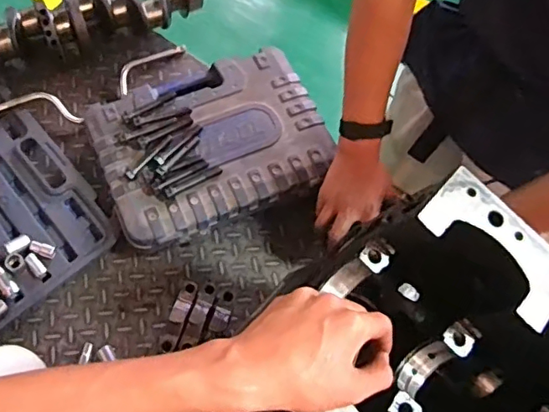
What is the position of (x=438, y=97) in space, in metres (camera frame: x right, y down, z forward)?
(0.241, -0.168, 0.871)

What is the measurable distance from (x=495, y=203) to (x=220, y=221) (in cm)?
43.3

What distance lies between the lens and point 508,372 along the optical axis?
2.155 ft

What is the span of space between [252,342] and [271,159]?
49.5cm

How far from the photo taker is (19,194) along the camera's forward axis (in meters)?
0.819

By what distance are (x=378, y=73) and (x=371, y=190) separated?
16.3cm

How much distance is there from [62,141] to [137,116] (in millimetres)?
177

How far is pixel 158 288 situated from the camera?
828 mm

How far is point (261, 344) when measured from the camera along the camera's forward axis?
390mm

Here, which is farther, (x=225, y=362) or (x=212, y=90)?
(x=212, y=90)

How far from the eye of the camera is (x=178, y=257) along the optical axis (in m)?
0.854

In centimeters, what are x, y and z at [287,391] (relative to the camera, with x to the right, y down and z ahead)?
(0.5, 12.9, 38.1)

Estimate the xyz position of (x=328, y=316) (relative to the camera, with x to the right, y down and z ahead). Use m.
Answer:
(0.035, 0.081, 0.406)

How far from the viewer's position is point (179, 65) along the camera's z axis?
100.6cm

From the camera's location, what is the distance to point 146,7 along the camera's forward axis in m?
0.930

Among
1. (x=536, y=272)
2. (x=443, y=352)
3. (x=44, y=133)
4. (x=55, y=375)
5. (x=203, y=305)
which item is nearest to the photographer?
(x=55, y=375)

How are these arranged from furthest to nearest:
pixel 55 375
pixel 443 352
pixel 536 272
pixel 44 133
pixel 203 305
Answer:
pixel 44 133 > pixel 203 305 > pixel 443 352 > pixel 536 272 > pixel 55 375

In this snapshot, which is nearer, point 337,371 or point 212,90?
point 337,371

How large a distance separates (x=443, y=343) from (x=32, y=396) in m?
0.387

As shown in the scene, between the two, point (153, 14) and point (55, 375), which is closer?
point (55, 375)

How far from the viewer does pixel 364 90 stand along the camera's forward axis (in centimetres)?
75.0

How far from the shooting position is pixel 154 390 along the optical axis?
358 millimetres

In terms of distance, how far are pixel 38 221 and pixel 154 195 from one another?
8.10 inches
